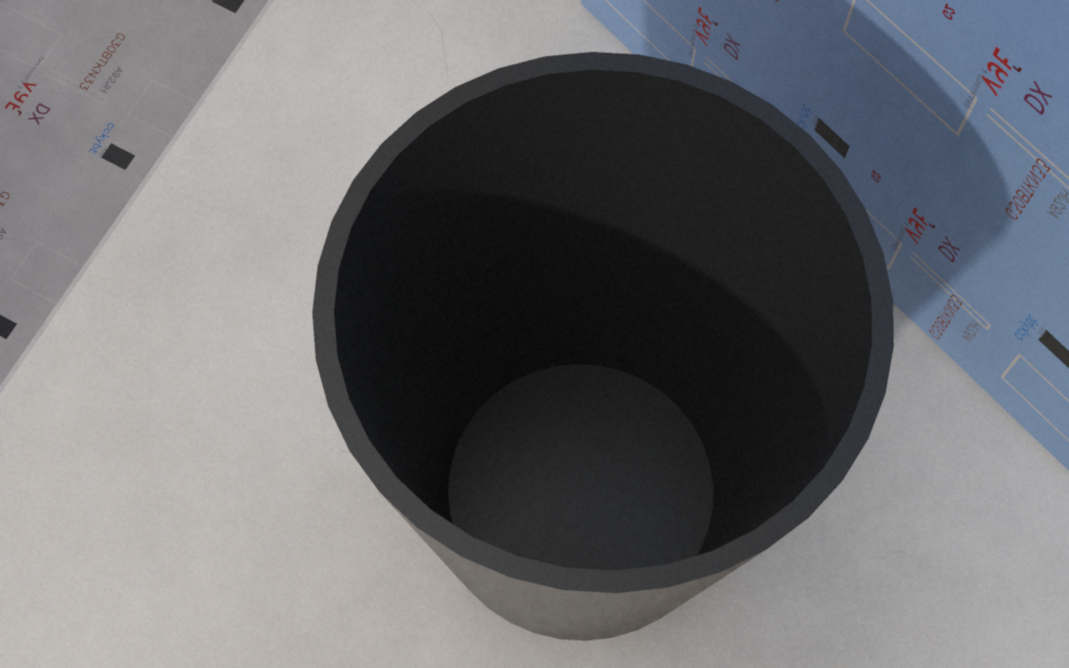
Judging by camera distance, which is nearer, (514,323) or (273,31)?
(514,323)

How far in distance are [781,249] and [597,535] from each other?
0.263 ft

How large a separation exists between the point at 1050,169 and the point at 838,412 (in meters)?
0.057

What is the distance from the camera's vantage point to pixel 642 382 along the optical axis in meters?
0.329

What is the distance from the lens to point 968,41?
0.258m

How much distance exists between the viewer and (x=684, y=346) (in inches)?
12.15

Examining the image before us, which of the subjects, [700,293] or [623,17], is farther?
[623,17]

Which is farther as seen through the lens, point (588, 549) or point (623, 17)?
point (623, 17)

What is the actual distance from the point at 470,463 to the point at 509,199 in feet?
0.225

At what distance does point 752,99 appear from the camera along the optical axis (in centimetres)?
24.6

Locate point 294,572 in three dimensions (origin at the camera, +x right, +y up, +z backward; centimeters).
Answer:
(-4.5, -4.5, -31.9)

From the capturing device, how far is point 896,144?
0.970 ft

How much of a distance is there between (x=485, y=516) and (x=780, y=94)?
0.318 ft

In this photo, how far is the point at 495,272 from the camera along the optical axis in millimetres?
290

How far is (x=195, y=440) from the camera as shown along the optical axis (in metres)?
0.328

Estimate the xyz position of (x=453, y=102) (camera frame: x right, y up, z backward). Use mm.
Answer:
(-12, 34, -245)

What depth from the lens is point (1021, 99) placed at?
257mm

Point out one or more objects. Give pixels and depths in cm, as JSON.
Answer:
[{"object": "cup", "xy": [601, 333], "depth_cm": 31.8}]
